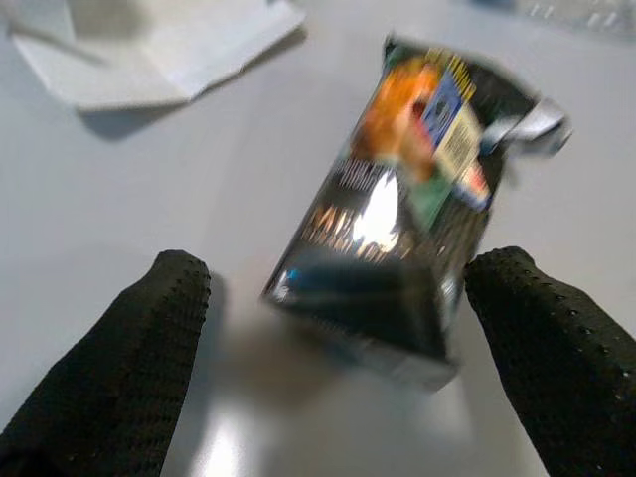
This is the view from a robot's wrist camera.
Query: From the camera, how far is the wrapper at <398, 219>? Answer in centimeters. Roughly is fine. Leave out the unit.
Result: 10
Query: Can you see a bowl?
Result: no
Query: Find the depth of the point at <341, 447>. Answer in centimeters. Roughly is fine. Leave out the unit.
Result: 10
